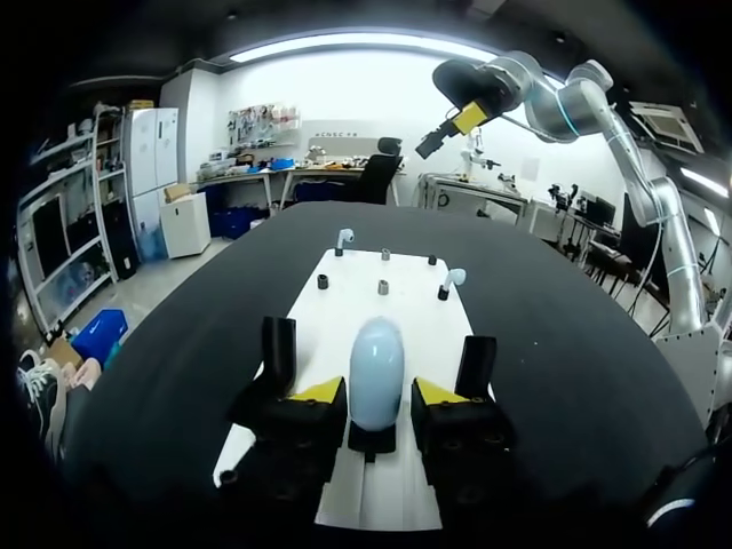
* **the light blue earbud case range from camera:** 9 centimeters
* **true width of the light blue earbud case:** 2 centimeters
